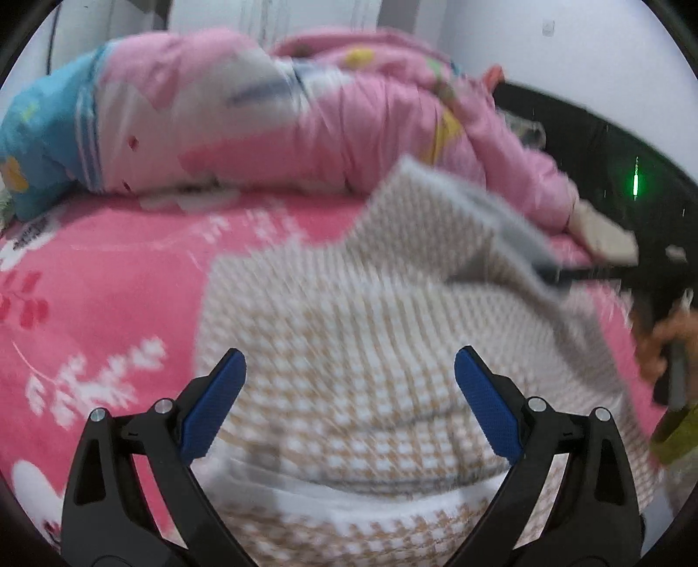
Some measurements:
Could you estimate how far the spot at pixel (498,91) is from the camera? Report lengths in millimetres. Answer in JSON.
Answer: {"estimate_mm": 1035}
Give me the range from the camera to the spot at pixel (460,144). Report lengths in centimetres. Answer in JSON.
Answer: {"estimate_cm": 36.9}
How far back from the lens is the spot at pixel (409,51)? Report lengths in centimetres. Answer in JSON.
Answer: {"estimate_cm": 35.6}
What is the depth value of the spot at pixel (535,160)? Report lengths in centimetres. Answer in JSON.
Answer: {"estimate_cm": 51.6}
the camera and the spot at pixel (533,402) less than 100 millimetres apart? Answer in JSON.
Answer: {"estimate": true}
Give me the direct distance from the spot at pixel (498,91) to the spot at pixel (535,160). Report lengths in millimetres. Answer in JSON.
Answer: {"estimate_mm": 951}
